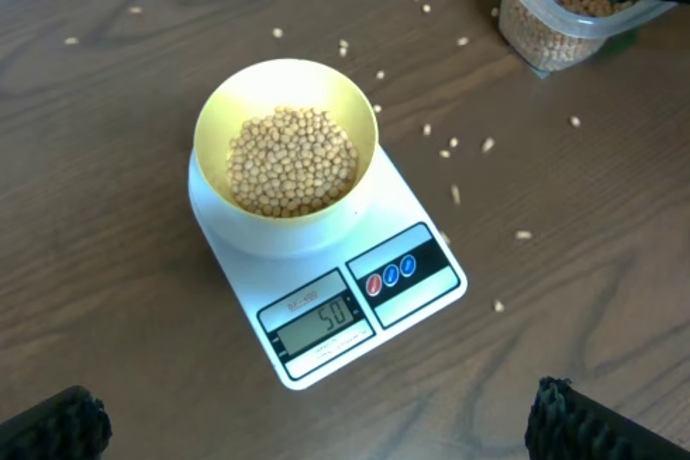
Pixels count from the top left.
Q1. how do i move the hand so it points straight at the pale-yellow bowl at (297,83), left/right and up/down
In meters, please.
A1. left 0.015 meters / up 0.038 meters

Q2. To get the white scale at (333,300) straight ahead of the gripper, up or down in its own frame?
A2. down

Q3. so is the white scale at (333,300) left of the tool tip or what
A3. no

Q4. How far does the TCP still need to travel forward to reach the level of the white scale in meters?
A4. 0.208 meters

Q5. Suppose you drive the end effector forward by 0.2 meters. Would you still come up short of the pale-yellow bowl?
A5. yes

